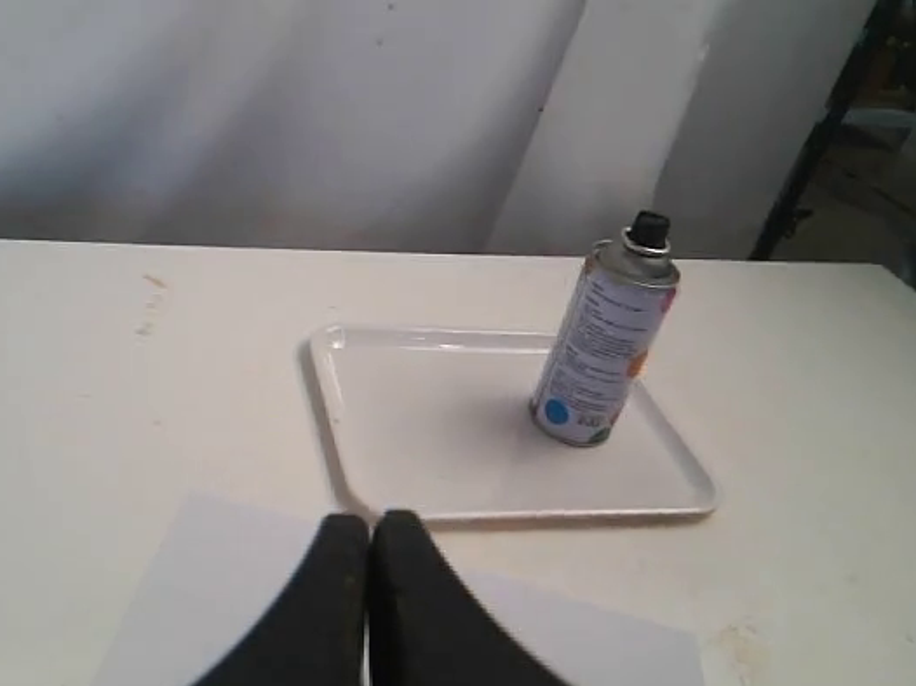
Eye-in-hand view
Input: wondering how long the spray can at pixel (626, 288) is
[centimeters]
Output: around 16.3cm
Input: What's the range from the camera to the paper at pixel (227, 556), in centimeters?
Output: around 46.8cm
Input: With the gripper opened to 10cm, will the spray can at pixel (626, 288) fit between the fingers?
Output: yes
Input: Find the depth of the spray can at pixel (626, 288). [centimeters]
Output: around 53.2cm
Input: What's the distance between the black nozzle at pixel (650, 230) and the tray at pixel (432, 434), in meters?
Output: around 0.191m
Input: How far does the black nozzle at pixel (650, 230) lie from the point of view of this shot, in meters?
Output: around 0.534m
